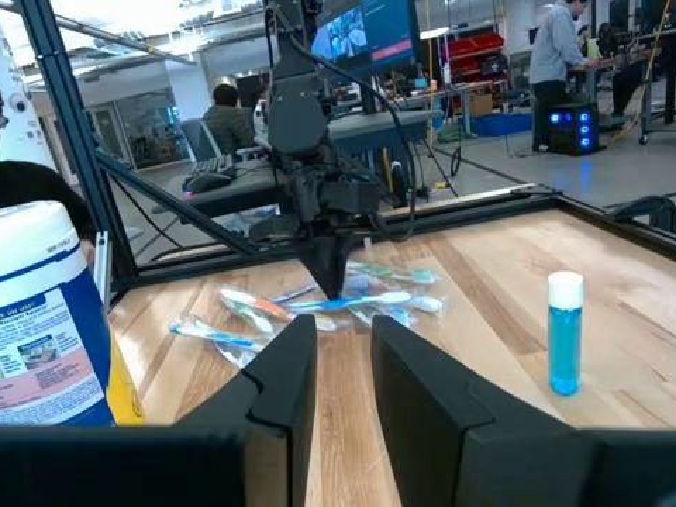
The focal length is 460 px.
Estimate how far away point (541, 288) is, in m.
0.504
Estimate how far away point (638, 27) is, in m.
4.056
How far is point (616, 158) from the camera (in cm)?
395.9
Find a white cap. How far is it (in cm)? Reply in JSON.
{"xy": [564, 280], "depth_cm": 32.4}
